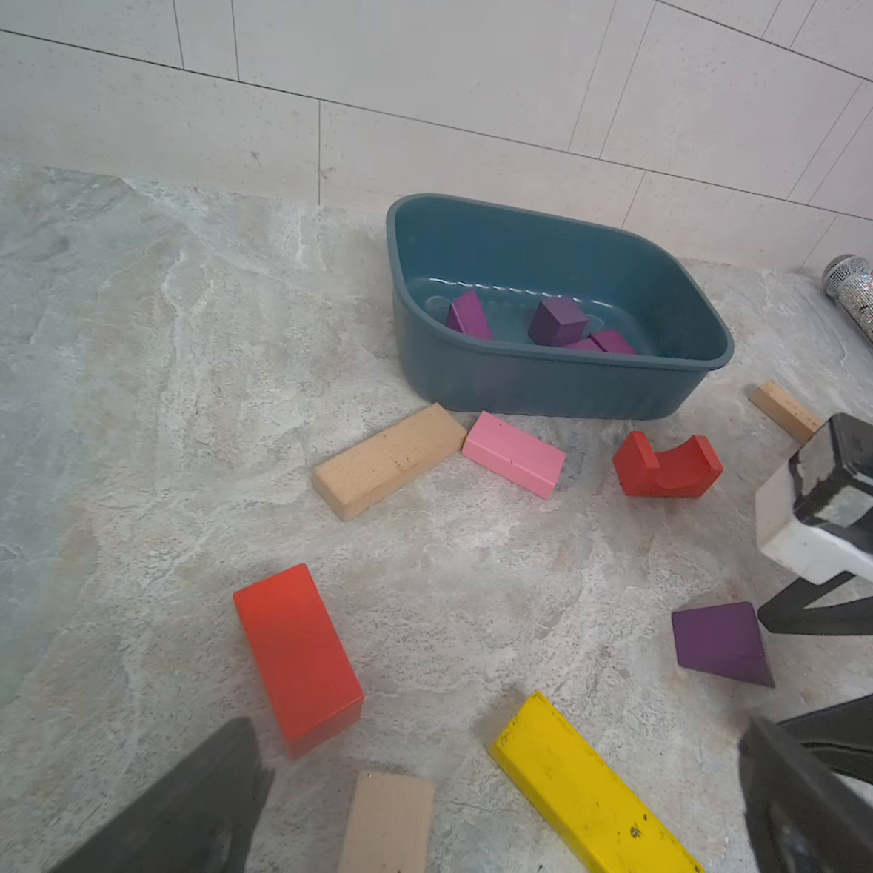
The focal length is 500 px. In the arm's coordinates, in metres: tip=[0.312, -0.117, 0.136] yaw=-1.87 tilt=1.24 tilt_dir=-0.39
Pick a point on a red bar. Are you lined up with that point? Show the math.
Red bar: pixel (302, 661)
Spot straight below the gripper: (422, 823)
Offset right in the picture ≈ -0.053 m
Offset up in the picture ≈ 0.046 m
Picture right, in the arm's axes = (cos(yaw), sin(yaw)) = (cos(-1.87), sin(-1.87)) = (-0.295, -0.956)
Picture up, in the arm's axes = (-sin(yaw), cos(yaw)) = (0.956, -0.295)
Move = offset right · picture right + offset up · picture up = -0.053 · (-0.295, -0.956) + 0.046 · (0.956, -0.295) = (0.060, 0.037) m
Goal = tip + move = (0.312, -0.117) + (0.060, 0.037) = (0.372, -0.080) m
Distance to move = √(0.060² + 0.037²) = 0.070 m
Lined up (within 0.02 m)? 0.070 ≥ 0.02, so no
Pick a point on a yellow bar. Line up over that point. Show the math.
Yellow bar: pixel (603, 822)
Spot straight below the gripper: (422, 823)
Offset right in the picture ≈ 0.072 m
Offset up in the picture ≈ 0.003 m
Picture right, in the arm's axes = (cos(yaw), sin(yaw)) = (cos(-1.87), sin(-1.87)) = (-0.295, -0.956)
Picture up, in the arm's axes = (-sin(yaw), cos(yaw)) = (0.956, -0.295)
Move = offset right · picture right + offset up · picture up = 0.072 · (-0.295, -0.956) + 0.003 · (0.956, -0.295) = (-0.018, -0.070) m
Goal = tip + move = (0.312, -0.117) + (-0.018, -0.070) = (0.294, -0.187) m
Distance to move = √((-0.018)² + (-0.070)²) = 0.072 m
Lined up before the move (within 0.02 m)? 0.072 ≥ 0.02, so no
